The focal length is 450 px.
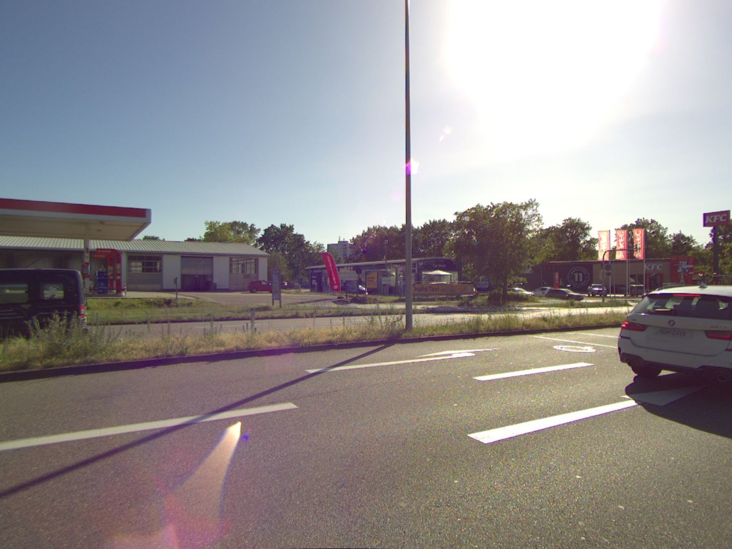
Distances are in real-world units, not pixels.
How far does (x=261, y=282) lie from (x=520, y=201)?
30028mm

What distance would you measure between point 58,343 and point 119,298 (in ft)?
9.86

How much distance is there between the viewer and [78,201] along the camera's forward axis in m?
28.5

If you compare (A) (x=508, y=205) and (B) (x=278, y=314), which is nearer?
(B) (x=278, y=314)

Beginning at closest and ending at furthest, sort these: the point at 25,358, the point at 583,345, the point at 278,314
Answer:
the point at 25,358 → the point at 583,345 → the point at 278,314

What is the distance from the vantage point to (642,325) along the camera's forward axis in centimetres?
666

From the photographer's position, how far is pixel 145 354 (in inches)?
296

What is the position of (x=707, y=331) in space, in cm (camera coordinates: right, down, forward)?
(433, 70, 596)

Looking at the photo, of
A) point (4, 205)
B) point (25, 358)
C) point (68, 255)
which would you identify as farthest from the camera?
point (68, 255)

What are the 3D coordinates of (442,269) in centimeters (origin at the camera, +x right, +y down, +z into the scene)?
(816, -55, 4904)

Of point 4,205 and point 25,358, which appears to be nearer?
point 25,358

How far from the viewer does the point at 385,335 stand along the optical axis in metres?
10.5

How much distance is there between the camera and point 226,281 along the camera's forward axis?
57.0m

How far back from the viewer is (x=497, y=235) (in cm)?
3777

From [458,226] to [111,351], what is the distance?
3574 cm

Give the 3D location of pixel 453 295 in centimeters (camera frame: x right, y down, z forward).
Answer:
(790, 185, 4133)

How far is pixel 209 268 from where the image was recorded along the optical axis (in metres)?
56.1

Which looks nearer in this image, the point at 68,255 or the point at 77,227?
the point at 77,227

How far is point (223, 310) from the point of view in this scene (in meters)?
21.6

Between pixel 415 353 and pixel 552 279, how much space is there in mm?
68643

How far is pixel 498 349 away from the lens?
9580 millimetres

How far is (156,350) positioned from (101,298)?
306 centimetres

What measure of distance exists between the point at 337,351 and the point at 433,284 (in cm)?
3336
